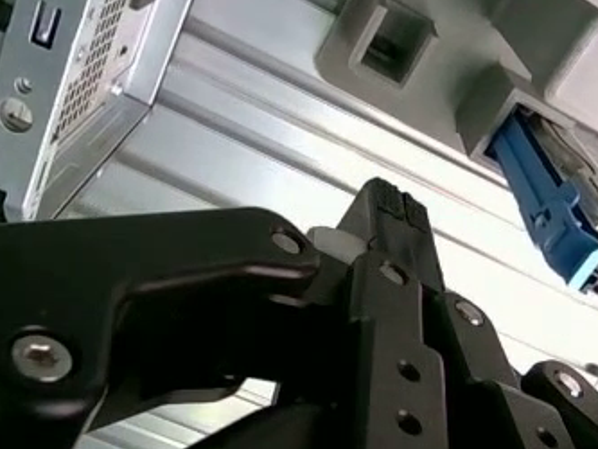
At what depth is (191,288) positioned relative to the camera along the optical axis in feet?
0.32

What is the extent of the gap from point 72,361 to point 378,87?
0.30 metres

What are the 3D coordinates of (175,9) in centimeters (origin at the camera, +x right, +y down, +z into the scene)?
(-5.7, -9.9, 34.0)

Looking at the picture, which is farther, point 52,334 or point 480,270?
point 480,270

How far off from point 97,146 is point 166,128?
3.09 inches

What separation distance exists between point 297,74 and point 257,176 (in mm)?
59

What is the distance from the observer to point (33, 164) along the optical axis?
0.658 ft

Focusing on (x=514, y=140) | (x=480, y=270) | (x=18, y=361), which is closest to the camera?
(x=18, y=361)

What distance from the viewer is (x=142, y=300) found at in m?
0.09

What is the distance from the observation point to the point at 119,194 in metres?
0.40

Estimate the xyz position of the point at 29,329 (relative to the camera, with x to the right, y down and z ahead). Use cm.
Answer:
(-2.8, 1.1, 7.6)

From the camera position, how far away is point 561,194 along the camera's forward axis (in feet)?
0.78

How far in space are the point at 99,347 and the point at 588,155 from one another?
258 millimetres

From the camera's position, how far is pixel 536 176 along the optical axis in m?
0.27

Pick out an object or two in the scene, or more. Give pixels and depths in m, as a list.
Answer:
- grey holder (575, 45): 0.202 m

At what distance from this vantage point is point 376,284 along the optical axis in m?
0.11

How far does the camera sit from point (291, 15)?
13.67 inches

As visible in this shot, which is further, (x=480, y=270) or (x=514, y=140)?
(x=480, y=270)
